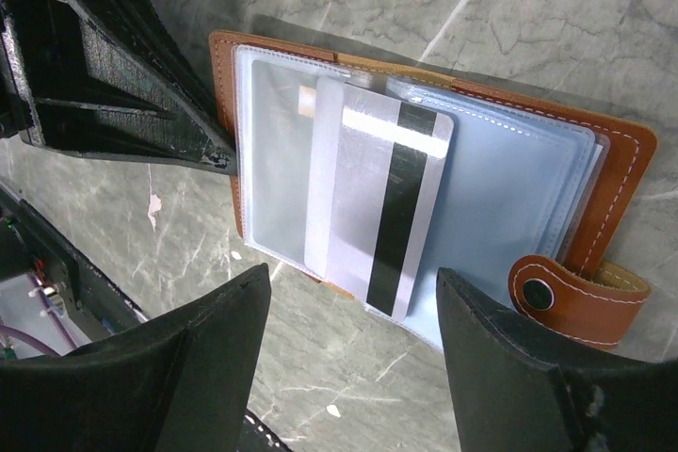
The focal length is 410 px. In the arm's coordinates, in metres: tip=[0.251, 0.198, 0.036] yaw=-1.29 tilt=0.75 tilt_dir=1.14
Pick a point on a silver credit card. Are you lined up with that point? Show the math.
Silver credit card: pixel (375, 207)
Going straight down, the gripper lands at: (373, 260)
Error right in the image: about 0.002 m
Error up in the image: about 0.023 m
Image right, in the arm's axes = (cos(yaw), sin(yaw)) = (cos(-1.29), sin(-1.29)) = (0.277, -0.961)
Image up, in the arm's axes = (-sin(yaw), cos(yaw)) = (0.961, 0.277)
Move = error right * image right + error up * image up = 0.002 * (0.277, -0.961) + 0.023 * (0.961, 0.277) = (0.023, 0.004) m
Goal = tip + move = (0.251, 0.198) + (0.023, 0.004) = (0.274, 0.202) m
Distance to move = sqrt(0.023^2 + 0.004^2) = 0.023 m
Lined up (within 0.02 m)? 0.023 >= 0.02, so no
